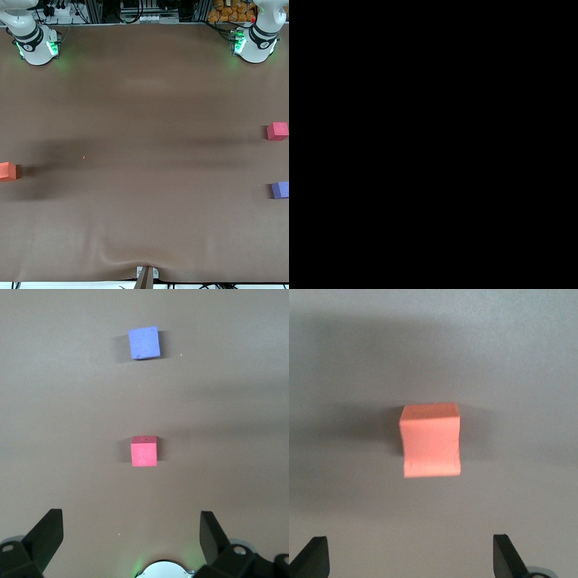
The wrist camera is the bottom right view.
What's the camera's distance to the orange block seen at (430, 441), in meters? Approximately 0.283 m
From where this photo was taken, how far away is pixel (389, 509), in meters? Approximately 0.382 m
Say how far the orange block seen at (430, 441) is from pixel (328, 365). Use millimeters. Approximately 144 mm
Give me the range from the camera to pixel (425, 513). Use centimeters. Approximately 38.3 cm
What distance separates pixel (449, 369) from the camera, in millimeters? Approximately 312 mm
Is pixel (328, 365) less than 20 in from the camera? Yep
